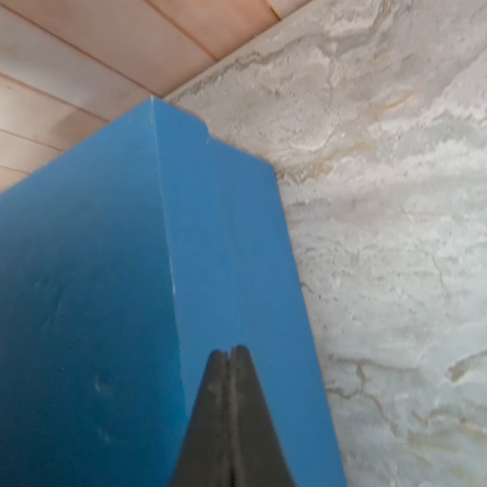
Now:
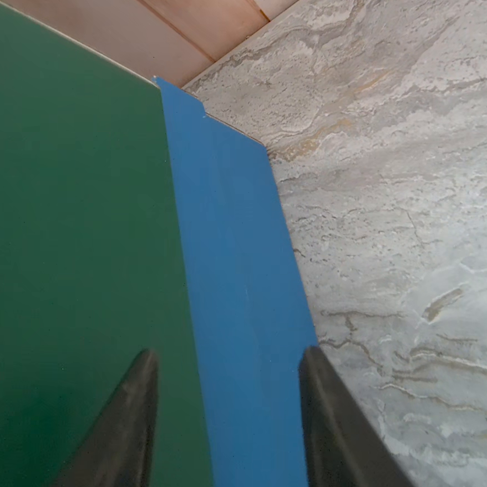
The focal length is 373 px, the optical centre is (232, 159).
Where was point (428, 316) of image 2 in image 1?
[452, 377]
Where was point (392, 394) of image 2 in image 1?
[407, 458]
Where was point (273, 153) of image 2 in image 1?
[281, 173]
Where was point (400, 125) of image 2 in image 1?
[427, 154]
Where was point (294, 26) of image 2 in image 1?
[309, 30]
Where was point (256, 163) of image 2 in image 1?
[263, 187]
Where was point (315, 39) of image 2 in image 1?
[332, 46]
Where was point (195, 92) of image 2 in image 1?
[196, 96]
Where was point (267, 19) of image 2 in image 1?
[277, 17]
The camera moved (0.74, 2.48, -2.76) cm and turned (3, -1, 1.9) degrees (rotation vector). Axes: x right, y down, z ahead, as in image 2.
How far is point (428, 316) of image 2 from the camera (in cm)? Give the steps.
In image 1: (452, 377)
Lens distortion: small, but non-square pixels can throw off triangulation
Depth by eye ≈ 20.2 cm
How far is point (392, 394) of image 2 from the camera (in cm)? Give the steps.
In image 1: (407, 458)
Lens distortion: small, but non-square pixels can throw off triangulation
Depth by eye ≈ 20.4 cm
